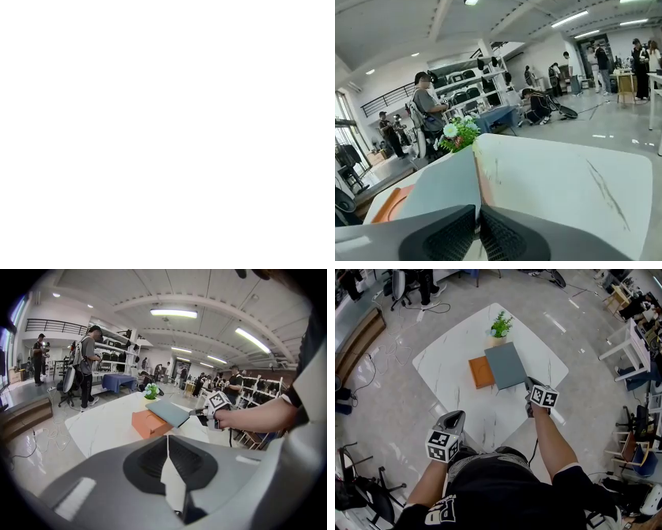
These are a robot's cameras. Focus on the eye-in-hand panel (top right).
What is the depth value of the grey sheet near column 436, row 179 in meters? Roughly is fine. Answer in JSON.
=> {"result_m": 0.2}
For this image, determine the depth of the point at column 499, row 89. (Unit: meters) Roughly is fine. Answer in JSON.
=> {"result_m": 3.5}
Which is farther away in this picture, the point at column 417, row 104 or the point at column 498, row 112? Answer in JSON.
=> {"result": "point at column 498, row 112"}
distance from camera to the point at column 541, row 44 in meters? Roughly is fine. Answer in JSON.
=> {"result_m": 4.7}
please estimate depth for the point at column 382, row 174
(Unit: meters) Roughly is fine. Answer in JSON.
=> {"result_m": 2.3}
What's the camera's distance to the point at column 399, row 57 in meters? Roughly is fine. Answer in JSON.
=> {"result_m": 1.9}
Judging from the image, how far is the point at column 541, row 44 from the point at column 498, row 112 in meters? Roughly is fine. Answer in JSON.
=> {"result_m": 4.8}
